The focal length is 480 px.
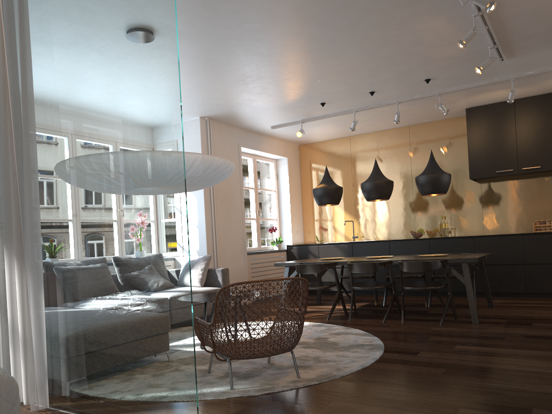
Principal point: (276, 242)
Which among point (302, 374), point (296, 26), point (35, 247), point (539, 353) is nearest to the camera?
point (35, 247)

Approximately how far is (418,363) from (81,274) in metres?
2.42

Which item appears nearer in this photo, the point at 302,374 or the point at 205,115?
the point at 302,374

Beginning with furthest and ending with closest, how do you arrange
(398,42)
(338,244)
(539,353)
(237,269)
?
1. (338,244)
2. (237,269)
3. (398,42)
4. (539,353)

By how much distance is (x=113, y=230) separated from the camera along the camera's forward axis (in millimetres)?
2583

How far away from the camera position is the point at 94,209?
105 inches

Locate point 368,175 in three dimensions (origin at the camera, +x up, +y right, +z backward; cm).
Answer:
(119, 164, -843)

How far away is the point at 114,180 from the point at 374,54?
10.9ft

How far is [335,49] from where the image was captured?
15.2ft

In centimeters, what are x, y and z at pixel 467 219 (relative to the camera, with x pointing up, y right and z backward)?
(37, 304, -757)

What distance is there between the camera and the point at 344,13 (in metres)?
3.89

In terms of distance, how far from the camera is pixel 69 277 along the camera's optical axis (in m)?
2.81

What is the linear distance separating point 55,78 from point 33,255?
41.4 inches

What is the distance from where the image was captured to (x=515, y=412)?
2.48m

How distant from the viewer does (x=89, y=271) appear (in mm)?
2703

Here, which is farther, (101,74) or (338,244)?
(338,244)

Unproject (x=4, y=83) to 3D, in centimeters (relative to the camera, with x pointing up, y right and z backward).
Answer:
(54, -92, -161)

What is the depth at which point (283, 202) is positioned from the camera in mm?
8834

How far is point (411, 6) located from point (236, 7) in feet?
4.62

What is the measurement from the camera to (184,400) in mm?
2342

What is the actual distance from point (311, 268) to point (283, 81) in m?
2.19

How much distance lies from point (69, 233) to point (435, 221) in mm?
6335

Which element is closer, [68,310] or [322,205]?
[68,310]
